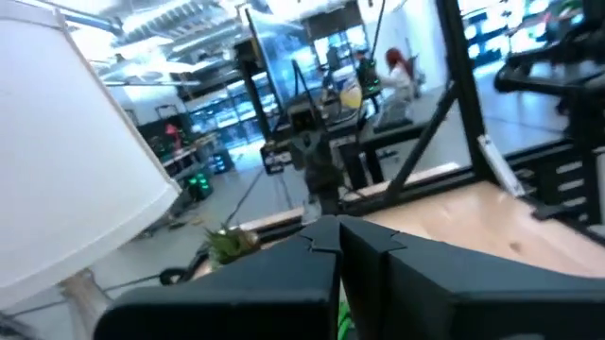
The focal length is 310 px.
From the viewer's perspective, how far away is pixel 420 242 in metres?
0.07

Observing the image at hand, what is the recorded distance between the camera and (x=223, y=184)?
464.0cm

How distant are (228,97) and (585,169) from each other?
455.4 cm

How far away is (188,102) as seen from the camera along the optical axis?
4.74 m

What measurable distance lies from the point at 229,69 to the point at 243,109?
665 millimetres

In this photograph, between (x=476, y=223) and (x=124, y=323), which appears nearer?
(x=124, y=323)

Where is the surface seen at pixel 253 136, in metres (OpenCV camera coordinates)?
(-0.792, -0.576, 4.768)

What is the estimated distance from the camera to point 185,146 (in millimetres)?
4669

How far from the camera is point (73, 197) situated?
0.24 m

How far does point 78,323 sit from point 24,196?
7.15 inches

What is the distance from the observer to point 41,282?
216mm

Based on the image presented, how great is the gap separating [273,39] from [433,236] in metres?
1.08

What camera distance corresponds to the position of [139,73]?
15.308 ft

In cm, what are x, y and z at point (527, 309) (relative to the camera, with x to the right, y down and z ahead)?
(3.2, 1.9, 4.3)

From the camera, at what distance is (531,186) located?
2.249 feet

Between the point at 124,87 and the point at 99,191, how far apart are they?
526.4 centimetres

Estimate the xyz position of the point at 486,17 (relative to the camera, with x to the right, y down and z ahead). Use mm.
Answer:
(2265, -1949, 3782)

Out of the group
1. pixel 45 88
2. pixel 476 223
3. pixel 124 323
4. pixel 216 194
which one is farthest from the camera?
pixel 216 194

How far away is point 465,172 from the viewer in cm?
73.2

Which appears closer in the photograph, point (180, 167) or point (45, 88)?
point (45, 88)

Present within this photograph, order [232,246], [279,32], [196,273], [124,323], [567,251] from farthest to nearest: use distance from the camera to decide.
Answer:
[279,32] > [196,273] > [232,246] > [567,251] > [124,323]

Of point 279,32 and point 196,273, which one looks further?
point 279,32

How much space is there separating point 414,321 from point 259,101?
137.6 centimetres
